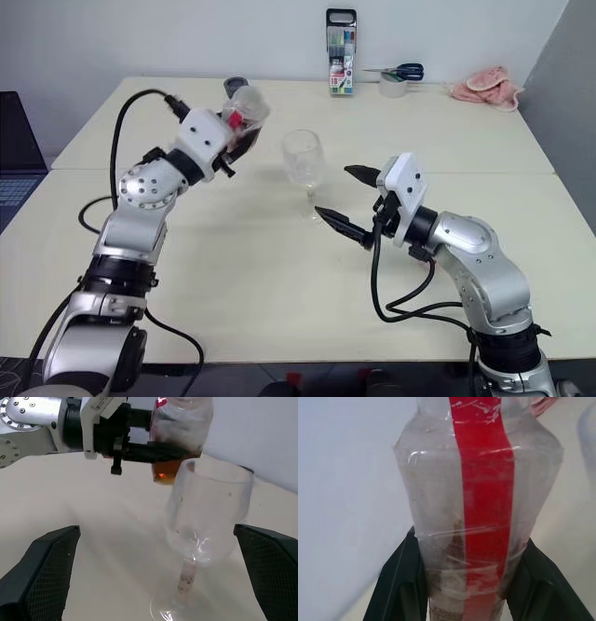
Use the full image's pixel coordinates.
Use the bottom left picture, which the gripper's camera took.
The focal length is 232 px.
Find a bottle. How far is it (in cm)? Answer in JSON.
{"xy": [180, 426], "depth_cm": 25.3}
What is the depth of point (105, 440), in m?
0.261
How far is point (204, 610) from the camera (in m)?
0.273
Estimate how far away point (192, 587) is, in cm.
30.1
